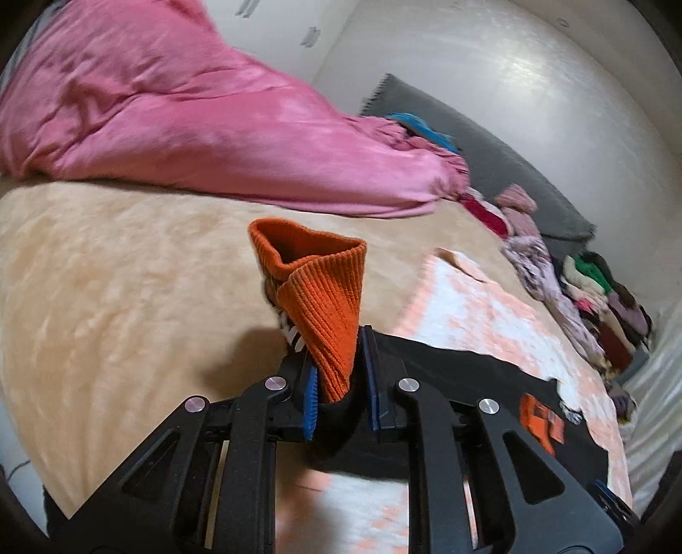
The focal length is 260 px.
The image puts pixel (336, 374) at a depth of 88 mm.
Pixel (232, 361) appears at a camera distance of 157 mm.
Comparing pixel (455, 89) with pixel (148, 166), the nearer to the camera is pixel (148, 166).
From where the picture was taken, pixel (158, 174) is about 246 mm away.
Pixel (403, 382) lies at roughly 75 mm from the camera.
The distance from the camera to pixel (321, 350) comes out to 87 mm.
